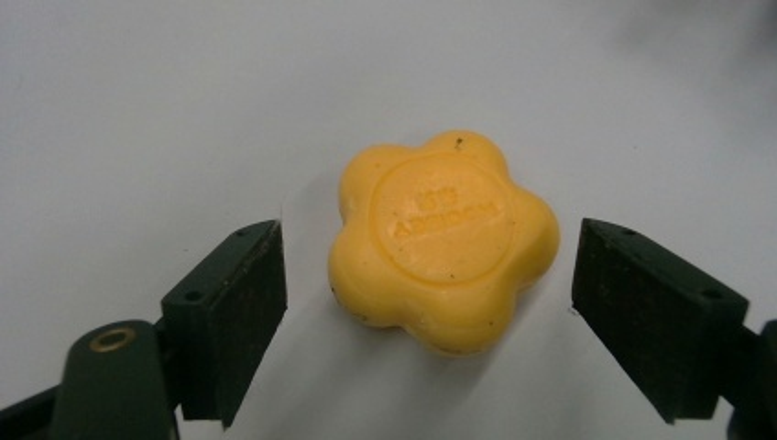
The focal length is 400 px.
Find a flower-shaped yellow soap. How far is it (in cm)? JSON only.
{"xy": [446, 242], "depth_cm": 10.0}
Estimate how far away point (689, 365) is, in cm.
6.5
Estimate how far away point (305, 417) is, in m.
0.114
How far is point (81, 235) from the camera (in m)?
0.137
